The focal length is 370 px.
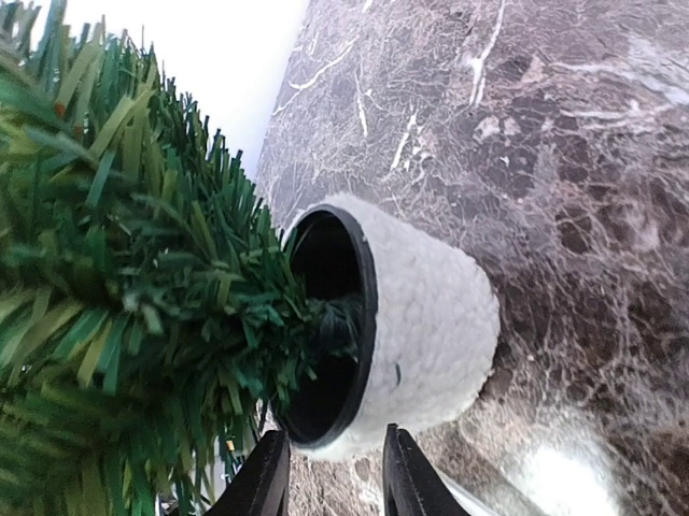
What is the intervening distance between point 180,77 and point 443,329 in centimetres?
61.7

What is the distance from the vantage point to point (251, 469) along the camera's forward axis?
0.07 m

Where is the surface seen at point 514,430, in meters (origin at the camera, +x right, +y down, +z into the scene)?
(0.068, 0.065, 0.118)

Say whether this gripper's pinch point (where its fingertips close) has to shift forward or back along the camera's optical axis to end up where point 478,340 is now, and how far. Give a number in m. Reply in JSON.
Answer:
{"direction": "forward", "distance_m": 0.034}

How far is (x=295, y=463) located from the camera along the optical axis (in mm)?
277

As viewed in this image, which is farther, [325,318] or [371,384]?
[325,318]

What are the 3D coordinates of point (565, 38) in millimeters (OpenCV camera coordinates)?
(99, -95, 117)

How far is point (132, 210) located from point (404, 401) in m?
0.10

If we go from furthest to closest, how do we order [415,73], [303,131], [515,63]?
[303,131], [415,73], [515,63]

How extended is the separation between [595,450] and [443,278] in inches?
3.19

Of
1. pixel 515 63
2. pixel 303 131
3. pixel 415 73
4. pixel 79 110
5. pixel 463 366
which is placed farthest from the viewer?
pixel 303 131

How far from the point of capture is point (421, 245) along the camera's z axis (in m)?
0.13

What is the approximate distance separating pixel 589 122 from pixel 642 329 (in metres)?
0.08

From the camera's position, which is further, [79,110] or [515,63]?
[515,63]

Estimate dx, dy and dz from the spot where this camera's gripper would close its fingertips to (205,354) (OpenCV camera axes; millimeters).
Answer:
(-36, -26, 0)

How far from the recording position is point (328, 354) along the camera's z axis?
0.14m

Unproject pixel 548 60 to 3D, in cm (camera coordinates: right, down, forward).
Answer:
(9.3, -8.6, 12.6)

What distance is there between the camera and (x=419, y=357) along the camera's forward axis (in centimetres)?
10.9

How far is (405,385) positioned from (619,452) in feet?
0.25

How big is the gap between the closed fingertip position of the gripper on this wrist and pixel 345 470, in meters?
0.15

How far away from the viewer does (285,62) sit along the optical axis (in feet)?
1.95

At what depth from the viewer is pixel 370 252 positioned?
11.0 centimetres

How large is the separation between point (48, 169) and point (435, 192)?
170 millimetres

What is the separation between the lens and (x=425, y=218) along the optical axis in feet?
0.63

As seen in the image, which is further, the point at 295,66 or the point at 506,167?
the point at 295,66

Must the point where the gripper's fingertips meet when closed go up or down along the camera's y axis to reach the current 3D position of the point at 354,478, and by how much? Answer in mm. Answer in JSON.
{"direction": "down", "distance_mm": 85}

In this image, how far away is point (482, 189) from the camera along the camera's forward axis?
0.515ft
